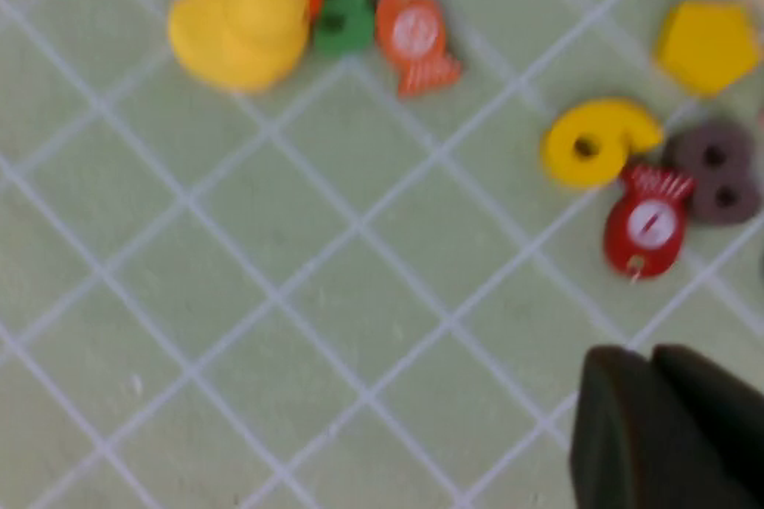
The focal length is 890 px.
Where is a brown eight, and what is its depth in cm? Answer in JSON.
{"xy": [713, 170], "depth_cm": 32.3}
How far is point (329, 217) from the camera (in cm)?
32.6
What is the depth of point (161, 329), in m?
0.32
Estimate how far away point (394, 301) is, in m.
0.32
